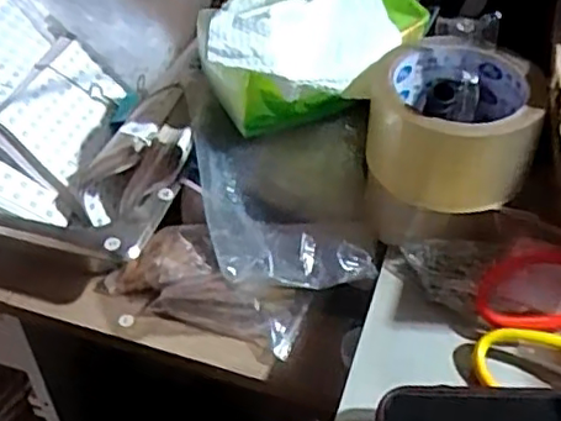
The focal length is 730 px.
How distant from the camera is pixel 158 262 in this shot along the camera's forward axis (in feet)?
1.640

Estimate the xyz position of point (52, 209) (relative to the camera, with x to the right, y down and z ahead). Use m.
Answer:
(-0.156, -0.001, 0.505)

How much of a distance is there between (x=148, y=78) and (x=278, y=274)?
213mm

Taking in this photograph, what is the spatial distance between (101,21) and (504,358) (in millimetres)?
377

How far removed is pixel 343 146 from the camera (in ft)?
1.585

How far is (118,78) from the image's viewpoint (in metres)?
0.581

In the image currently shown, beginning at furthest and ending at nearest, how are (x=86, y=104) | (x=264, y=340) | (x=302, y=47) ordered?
(x=86, y=104)
(x=264, y=340)
(x=302, y=47)

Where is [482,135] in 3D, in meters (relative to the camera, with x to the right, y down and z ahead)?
(0.104, -0.039, 0.376)

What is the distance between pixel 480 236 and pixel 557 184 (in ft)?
0.178

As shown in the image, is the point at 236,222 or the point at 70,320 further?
the point at 70,320

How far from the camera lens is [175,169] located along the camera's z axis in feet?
1.560

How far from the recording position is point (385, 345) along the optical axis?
0.425 m

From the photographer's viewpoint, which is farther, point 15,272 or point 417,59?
point 15,272

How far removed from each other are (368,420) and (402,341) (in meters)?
0.059

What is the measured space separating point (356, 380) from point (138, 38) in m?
0.306

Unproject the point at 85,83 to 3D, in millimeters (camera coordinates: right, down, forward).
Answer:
(-148, -97, 562)

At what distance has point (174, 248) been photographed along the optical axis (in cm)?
50.1

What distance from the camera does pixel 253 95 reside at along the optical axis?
0.441 meters

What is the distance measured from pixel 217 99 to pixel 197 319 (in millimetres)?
149

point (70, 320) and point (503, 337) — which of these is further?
point (70, 320)

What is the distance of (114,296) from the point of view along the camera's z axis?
20.57 inches

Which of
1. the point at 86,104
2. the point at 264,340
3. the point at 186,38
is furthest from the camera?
the point at 186,38

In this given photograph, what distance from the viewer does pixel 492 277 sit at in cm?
42.2
